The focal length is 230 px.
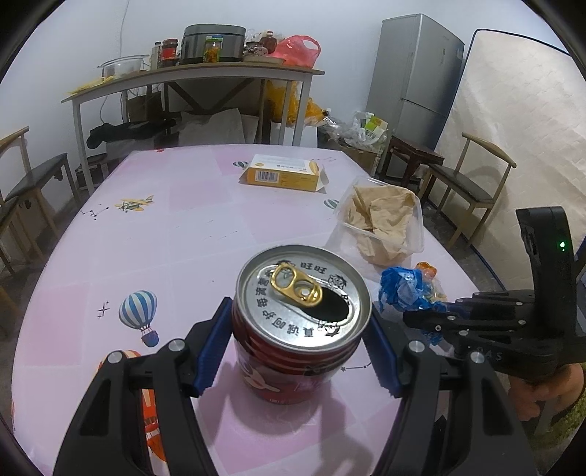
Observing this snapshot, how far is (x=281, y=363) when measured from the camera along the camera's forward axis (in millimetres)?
83

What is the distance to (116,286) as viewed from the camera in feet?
0.570

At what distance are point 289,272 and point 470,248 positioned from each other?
5.488ft

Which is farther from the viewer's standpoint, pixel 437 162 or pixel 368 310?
pixel 437 162

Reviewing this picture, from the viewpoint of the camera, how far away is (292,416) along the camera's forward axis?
0.121 m

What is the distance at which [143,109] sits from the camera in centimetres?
116.4

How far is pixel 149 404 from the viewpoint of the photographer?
0.339 ft

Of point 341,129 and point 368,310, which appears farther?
point 341,129

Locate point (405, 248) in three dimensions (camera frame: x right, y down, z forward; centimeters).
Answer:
(12.6, 0.4, 22.9)

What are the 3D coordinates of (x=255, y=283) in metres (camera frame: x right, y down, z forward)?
(-0.016, 0.017, 0.099)

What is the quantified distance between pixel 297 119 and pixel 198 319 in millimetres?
883

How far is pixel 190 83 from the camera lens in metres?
1.317

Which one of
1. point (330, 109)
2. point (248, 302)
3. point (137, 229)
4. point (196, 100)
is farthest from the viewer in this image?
point (330, 109)

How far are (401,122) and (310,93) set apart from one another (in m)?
0.903

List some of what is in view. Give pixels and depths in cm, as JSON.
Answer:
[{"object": "red drink can", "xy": [289, 370], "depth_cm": 8.5}, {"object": "pink table", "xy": [176, 238], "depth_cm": 24.2}, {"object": "wrapper", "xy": [403, 289], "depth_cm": 16.0}]

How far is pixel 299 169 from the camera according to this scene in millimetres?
365

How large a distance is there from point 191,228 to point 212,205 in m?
0.058

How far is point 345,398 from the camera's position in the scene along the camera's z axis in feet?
0.440
